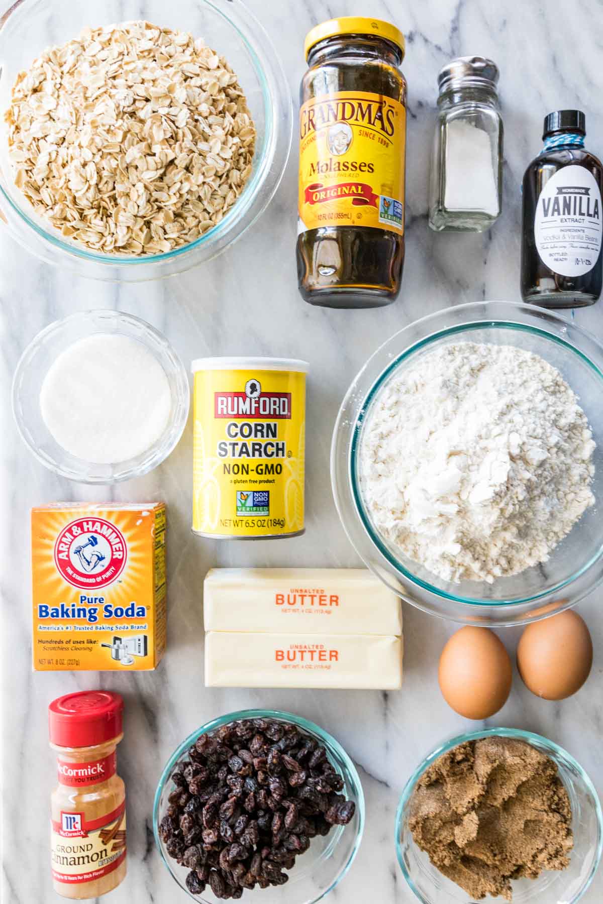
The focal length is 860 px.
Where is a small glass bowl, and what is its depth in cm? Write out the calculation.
Location: (38, 373)
Opposite edges: (13, 388), (188, 402)
Span in the image = √((188 − 13)² + (402 − 388)²) = 176 px
True span ≈ 11.0 cm
Depth = focal length × true span / span in the image = 860 × 11.0 / 176 = 53.8 cm
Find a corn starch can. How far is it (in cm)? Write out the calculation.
Location: (248, 447)
Opposite edges: (247, 539), (250, 358)
Span in the image = √((250 − 247)² + (539 − 358)²) = 181 px
True span ≈ 10.5 cm
Depth = focal length × true span / span in the image = 860 × 10.5 / 181 = 49.9 cm
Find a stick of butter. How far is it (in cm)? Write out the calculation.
Location: (303, 660)
Opposite edges: (205, 658), (400, 664)
Span in the image = √((400 − 205)² + (664 − 658)²) = 195 px
True span ≈ 11.9 cm
Depth = focal length × true span / span in the image = 860 × 11.9 / 195 = 52.5 cm
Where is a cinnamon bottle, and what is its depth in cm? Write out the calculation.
Location: (87, 795)
Opposite edges: (87, 691), (89, 897)
Span in the image = √((89 − 87)² + (897 − 691)²) = 206 px
True span ≈ 12.5 cm
Depth = focal length × true span / span in the image = 860 × 12.5 / 206 = 52.2 cm
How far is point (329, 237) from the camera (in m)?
0.493
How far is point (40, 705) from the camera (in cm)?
56.0
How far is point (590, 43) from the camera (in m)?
0.544
